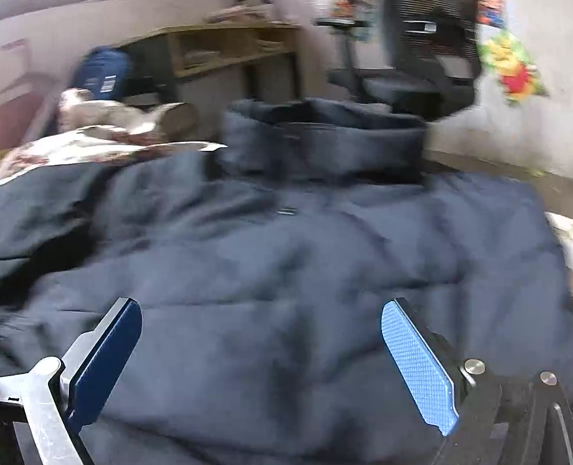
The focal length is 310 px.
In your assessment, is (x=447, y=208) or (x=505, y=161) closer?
(x=447, y=208)

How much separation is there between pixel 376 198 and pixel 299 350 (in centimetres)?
18.1

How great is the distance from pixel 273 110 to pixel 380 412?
295 mm

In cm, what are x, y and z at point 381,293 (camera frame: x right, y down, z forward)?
(5.5, 3.5, 16.9)

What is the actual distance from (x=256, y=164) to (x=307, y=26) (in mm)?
1514

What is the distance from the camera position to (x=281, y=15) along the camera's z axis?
4.587 ft

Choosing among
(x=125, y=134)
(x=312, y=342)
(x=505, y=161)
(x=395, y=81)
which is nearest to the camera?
(x=312, y=342)

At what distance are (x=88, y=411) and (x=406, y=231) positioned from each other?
0.210 m

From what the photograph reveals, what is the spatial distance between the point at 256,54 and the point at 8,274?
117.8cm

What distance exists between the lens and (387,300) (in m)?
0.164

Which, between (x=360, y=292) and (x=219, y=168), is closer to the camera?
(x=360, y=292)

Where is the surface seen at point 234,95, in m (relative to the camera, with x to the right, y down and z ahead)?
(-0.283, -0.766, 1.575)

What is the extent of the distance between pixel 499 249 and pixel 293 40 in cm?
160.1

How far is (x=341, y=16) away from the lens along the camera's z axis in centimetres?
130.9

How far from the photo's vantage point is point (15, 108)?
555mm

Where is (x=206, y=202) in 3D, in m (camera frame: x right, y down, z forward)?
(-0.083, -0.031, 0.309)

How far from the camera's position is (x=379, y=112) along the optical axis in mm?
289

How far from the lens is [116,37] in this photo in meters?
0.810

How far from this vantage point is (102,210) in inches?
11.80

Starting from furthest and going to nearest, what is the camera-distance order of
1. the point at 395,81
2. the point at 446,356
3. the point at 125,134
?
the point at 395,81 > the point at 125,134 > the point at 446,356

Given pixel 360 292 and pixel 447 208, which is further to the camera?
pixel 447 208

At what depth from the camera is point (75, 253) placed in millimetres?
256

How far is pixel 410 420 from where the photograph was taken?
0.109 m
